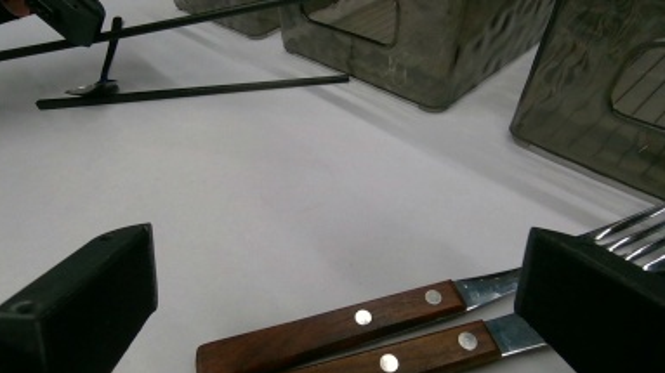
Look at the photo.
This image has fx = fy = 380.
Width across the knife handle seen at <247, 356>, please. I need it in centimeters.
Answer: 1.3cm
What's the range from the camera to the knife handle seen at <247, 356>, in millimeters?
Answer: 128mm
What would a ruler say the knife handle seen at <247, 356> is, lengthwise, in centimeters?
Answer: 9.5cm
